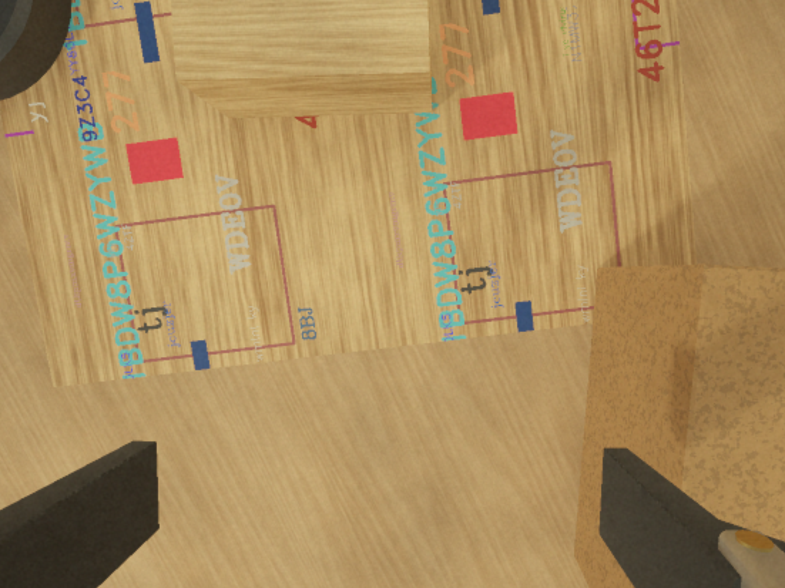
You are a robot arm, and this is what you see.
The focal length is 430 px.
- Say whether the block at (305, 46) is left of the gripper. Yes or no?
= yes
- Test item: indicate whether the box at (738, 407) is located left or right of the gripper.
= right
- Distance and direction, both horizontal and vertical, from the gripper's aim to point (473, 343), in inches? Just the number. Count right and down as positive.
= (+1.3, -0.8)
